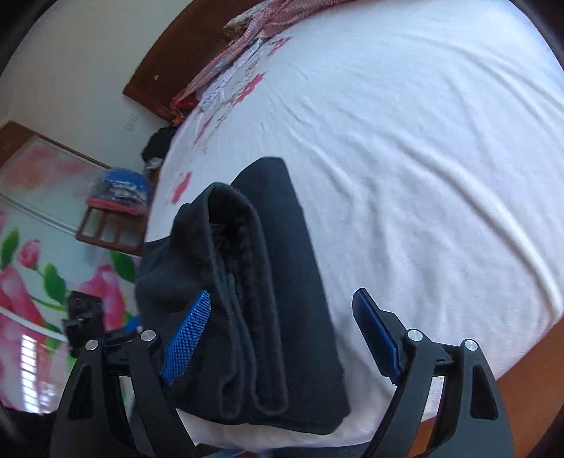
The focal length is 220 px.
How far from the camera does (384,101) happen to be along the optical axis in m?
0.15

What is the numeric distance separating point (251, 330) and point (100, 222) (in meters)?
1.48

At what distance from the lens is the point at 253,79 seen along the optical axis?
0.45 meters

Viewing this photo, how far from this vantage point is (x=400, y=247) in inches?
4.51

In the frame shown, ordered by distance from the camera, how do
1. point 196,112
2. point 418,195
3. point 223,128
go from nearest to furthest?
1. point 418,195
2. point 223,128
3. point 196,112

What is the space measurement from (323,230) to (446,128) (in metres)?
0.12

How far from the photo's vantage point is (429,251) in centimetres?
10.2

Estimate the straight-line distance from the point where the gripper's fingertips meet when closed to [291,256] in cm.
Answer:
3.1

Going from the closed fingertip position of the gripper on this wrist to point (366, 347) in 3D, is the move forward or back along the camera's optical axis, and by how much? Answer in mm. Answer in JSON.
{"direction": "back", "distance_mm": 20}

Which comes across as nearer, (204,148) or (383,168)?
(383,168)

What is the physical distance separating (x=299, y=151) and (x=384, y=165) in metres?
0.10

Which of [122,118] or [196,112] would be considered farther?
[122,118]

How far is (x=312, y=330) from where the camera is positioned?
12.3cm

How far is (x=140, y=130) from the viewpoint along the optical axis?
4.974 feet

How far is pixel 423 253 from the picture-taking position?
0.10m

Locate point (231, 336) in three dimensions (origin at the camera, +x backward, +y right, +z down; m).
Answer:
(-0.130, -0.033, 0.066)

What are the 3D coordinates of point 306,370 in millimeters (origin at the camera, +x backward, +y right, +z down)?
(-113, 15, 81)

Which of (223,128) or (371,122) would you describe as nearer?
(371,122)

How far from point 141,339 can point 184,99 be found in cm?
144.3

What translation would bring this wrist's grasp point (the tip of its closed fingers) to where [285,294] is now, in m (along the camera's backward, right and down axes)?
(-0.011, 0.001, 0.002)

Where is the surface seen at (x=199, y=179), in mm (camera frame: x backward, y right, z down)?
(-403, -165, -113)

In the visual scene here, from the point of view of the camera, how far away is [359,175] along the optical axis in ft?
0.49

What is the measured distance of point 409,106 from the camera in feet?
0.43

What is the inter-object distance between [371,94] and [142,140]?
2.14 m

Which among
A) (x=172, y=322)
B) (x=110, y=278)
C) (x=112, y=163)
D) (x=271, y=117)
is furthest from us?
(x=112, y=163)

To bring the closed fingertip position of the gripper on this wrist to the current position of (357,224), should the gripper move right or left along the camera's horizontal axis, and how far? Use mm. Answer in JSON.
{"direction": "right", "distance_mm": 49}

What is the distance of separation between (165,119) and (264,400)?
201.7 centimetres
